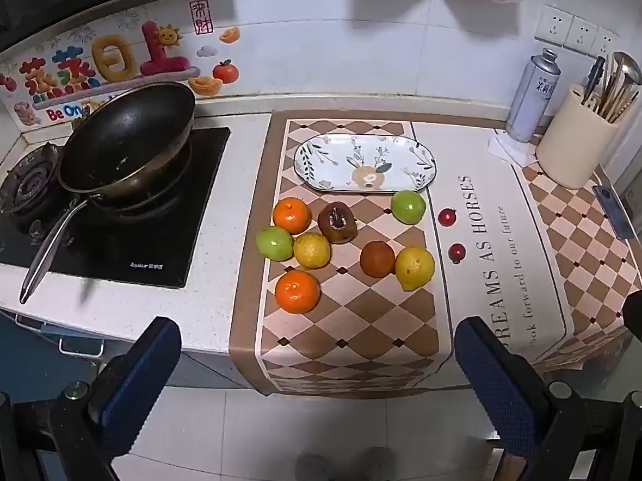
Would it be false to say the small orange near (x=297, y=289) is to the left of the black wok from the camera's view? Format: JSON
Answer: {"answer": "yes"}
To pan the camera from the black wok toward the small orange near (x=297, y=289), which way should it turn, left or right? Format: JSON
Answer: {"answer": "right"}
Is it a mistake to try to cover the small orange near (x=297, y=289) with a cloth cut exactly to the outline of the oval patterned plate near (x=330, y=162)? Format: JSON
Answer: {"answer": "no"}
